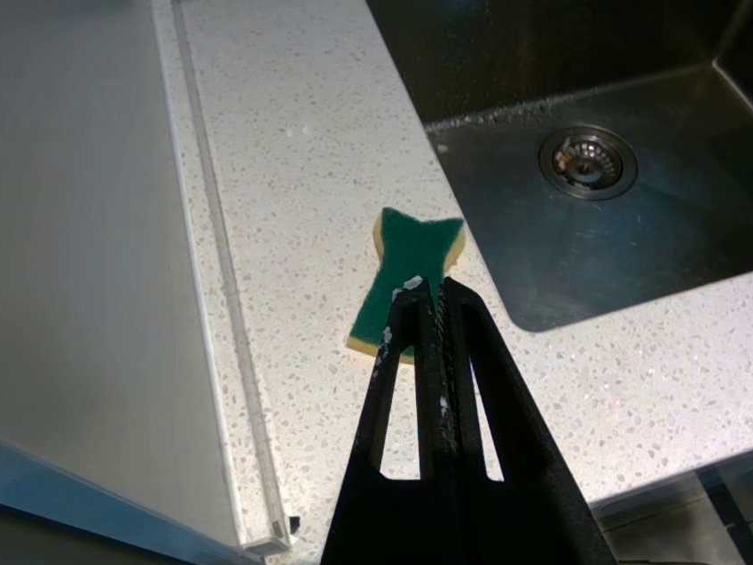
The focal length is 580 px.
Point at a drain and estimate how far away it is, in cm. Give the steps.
Position in the image: (587, 160)
Opposite edges: (539, 162), (636, 162)
Apparent size = 636 - 539 = 97 px
Real size: about 11.8 cm
Depth = focal length * real size / apparent size = 580 * 11.8 / 97 = 70.6 cm
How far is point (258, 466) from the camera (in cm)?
26.4
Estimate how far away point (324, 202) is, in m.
0.391
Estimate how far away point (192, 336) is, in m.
0.271
